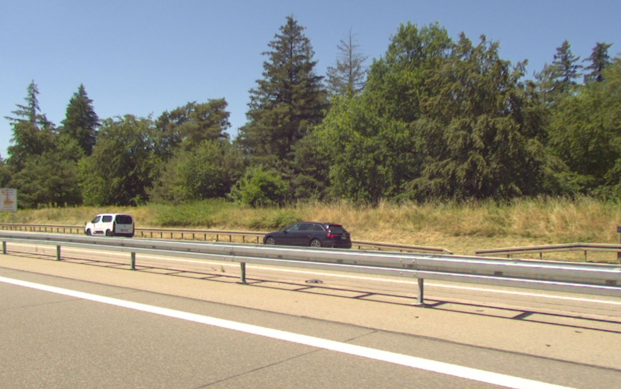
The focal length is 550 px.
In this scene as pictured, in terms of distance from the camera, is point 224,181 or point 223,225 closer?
point 223,225

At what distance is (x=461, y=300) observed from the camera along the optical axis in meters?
9.16

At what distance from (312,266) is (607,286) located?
441 centimetres

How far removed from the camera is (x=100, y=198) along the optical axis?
75821 millimetres

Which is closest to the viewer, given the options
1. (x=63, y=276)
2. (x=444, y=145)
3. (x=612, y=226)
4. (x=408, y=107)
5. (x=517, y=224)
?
(x=63, y=276)

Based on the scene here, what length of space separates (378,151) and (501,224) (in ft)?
65.2

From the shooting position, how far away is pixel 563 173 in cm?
4021

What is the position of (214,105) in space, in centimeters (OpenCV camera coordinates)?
(-1288, -1161, 7325)

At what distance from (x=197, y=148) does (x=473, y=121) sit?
39.7 meters

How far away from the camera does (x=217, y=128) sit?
233ft

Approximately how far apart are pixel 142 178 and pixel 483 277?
73914 mm

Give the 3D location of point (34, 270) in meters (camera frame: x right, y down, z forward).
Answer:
(-7.01, 1.88, 13.55)

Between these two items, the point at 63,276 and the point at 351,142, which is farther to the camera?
the point at 351,142

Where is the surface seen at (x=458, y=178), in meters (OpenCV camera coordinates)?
(11.53, -1.19, 43.35)

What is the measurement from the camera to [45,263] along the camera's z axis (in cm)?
1578

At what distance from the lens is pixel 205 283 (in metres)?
11.3

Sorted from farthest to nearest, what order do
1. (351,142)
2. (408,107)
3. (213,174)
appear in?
(213,174) → (408,107) → (351,142)

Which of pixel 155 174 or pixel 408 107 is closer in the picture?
pixel 408 107

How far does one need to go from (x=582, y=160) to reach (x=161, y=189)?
48.0m

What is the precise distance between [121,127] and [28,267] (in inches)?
2688

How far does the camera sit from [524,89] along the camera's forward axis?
4409cm

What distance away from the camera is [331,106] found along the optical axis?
67217 millimetres

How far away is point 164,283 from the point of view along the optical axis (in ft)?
36.5
